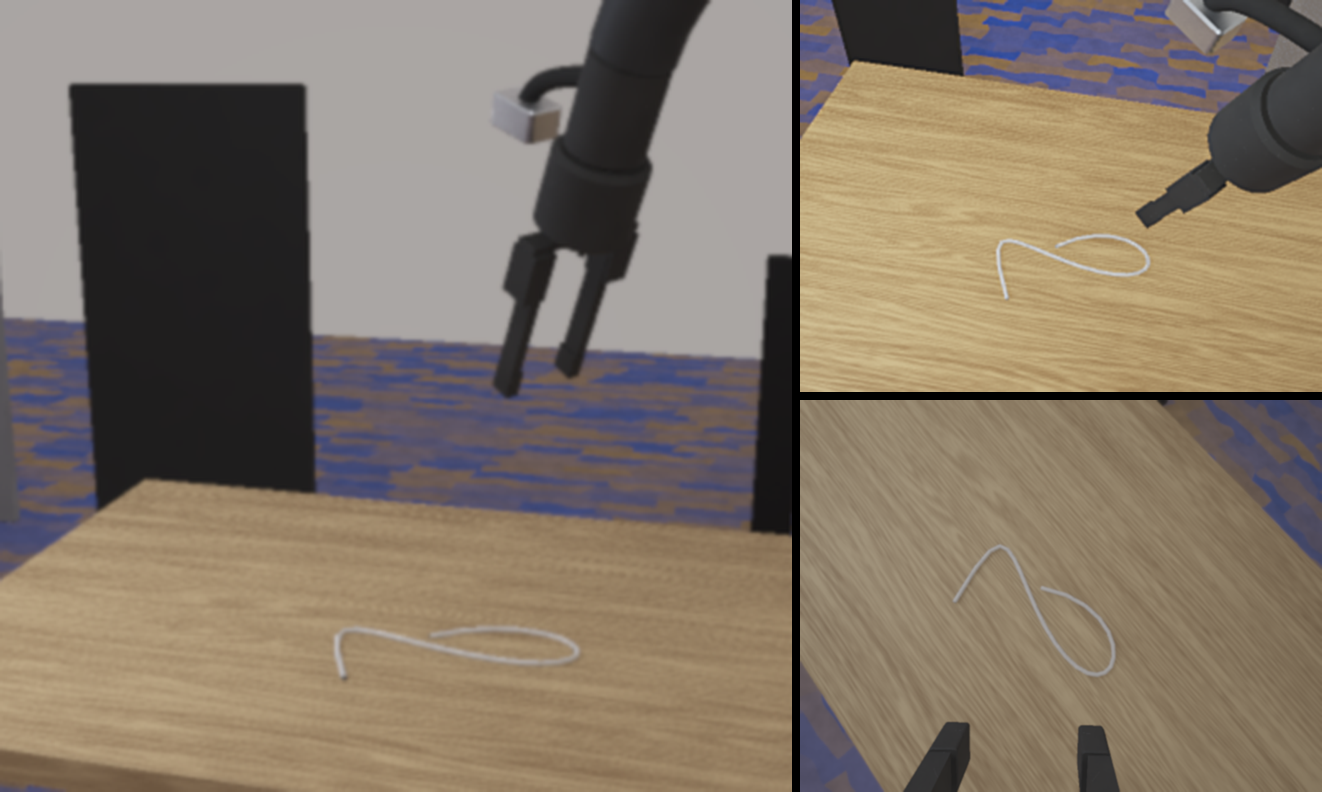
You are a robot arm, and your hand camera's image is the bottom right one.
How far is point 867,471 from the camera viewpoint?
0.477 metres

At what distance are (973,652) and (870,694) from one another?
11.4 centimetres

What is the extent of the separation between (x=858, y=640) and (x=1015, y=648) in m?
0.171

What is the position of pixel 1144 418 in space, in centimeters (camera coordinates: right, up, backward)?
(12.6, 26.7, -56.4)

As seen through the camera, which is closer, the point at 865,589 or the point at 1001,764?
the point at 1001,764

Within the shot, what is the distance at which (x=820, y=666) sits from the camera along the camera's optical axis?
399mm

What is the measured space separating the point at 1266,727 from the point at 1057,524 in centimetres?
35.4

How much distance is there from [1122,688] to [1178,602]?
0.132 meters

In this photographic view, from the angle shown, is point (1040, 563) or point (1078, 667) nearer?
point (1078, 667)

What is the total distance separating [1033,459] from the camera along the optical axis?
1.690 feet

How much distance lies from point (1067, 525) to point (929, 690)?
10.23 inches

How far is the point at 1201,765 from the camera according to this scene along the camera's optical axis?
0.419 m

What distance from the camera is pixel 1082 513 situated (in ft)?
1.637

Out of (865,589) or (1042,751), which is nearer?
(1042,751)

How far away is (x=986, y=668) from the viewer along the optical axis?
421 mm

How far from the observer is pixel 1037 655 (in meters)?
0.433

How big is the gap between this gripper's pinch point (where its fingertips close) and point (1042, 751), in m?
0.267

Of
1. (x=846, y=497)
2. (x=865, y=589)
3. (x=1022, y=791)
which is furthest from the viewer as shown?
(x=846, y=497)

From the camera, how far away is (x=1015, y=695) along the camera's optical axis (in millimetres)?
416

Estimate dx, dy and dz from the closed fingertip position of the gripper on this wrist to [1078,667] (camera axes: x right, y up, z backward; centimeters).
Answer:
(3.6, -2.0, -27.4)

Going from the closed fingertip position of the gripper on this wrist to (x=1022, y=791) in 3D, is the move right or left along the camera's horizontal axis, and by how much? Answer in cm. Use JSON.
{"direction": "left", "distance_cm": 2.5}

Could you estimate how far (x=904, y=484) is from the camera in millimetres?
478

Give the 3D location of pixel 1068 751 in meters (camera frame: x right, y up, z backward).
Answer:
(0.008, -0.168, -0.405)

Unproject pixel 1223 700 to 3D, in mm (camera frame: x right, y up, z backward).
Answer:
(192, -124, -445)

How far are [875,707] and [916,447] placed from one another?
1.089ft

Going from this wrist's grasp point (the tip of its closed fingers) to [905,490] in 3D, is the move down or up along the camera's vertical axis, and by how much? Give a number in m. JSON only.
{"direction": "up", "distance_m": 0.195}

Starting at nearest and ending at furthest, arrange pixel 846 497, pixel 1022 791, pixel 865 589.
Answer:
pixel 1022 791, pixel 865 589, pixel 846 497
